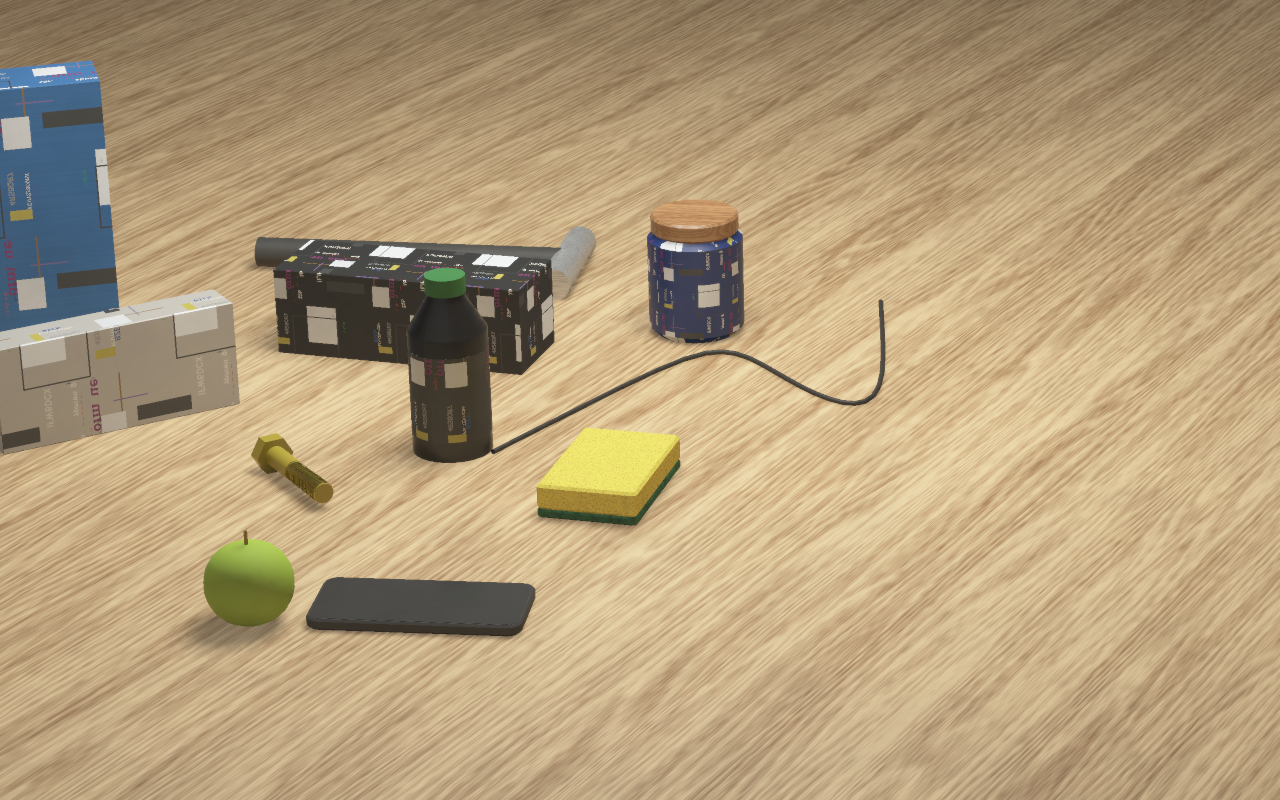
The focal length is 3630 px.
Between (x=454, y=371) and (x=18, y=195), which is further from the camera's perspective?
(x=18, y=195)

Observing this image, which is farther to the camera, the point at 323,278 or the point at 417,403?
the point at 323,278

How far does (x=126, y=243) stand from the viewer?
313.8cm

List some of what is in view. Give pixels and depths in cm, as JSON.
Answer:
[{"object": "sponge", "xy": [609, 476], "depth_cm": 255.3}, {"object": "bolt", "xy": [290, 467], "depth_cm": 260.4}]

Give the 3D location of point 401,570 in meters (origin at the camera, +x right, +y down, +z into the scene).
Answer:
(-0.162, 0.116, 2.472)

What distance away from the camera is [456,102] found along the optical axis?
138.05 inches

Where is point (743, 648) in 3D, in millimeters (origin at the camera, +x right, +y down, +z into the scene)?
(67, 160, 2341)

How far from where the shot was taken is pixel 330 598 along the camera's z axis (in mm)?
2412

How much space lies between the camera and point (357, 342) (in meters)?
2.849

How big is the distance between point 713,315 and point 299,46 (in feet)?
3.249

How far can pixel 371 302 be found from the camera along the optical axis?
283.2 cm

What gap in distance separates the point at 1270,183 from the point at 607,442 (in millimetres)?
856

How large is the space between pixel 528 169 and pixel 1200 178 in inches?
23.80

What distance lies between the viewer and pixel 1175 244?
3.057 m

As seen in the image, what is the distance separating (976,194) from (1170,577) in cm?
83.0

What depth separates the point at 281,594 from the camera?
7.790 ft

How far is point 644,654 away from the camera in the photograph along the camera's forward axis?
7.666 ft

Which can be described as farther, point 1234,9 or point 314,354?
point 1234,9
